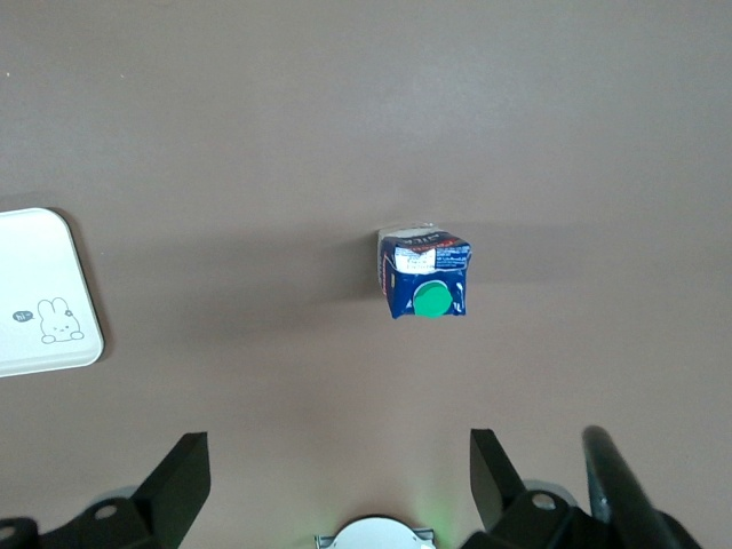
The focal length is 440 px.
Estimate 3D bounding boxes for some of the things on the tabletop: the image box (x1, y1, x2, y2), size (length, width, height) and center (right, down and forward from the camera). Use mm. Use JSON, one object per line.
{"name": "blue milk carton", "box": [377, 223, 471, 318], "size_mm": [75, 68, 214], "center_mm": [50, -23, 466]}

